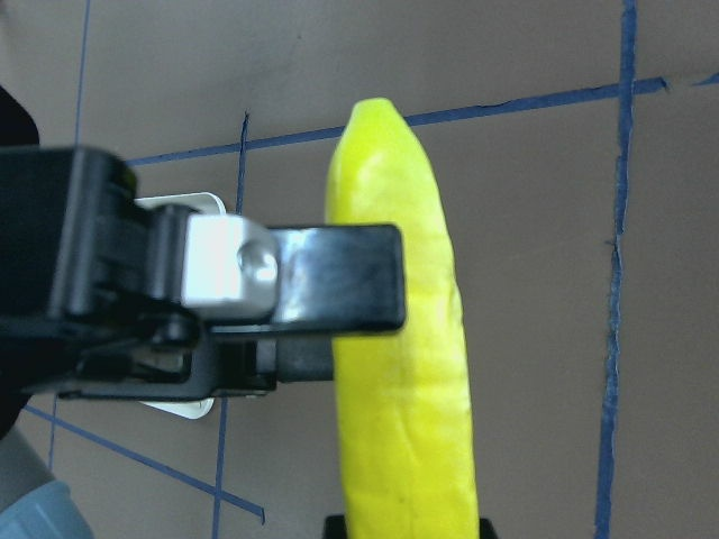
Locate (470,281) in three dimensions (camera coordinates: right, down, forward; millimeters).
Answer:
(90, 11, 429)

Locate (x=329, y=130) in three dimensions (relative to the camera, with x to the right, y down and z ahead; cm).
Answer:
(-3.2, -13.9, 52.7)

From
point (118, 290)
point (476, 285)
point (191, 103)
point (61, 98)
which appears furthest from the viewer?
point (61, 98)

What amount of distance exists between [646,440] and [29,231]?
0.38m

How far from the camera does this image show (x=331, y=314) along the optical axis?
10.6 centimetres

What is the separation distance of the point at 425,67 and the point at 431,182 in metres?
0.37

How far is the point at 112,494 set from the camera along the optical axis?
713mm

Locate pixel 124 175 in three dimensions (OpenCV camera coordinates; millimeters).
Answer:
(-44, -17, 97)

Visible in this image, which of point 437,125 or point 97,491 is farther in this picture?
point 97,491

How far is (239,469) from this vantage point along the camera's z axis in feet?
1.88

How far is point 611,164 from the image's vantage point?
0.37m

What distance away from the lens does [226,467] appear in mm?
585

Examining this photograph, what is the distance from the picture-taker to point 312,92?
1.781ft

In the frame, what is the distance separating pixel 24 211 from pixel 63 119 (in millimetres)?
921

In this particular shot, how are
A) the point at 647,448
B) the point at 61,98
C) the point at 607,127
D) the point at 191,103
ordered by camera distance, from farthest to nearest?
the point at 61,98
the point at 191,103
the point at 607,127
the point at 647,448

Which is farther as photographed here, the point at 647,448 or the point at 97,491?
the point at 97,491

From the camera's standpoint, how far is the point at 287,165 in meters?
0.56

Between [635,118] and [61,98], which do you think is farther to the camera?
[61,98]

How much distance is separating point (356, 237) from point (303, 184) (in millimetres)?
445

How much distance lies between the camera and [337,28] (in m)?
0.53

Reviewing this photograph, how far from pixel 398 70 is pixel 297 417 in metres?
0.35

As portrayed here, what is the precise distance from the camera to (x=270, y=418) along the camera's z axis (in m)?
0.55

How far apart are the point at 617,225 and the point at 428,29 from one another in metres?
0.24
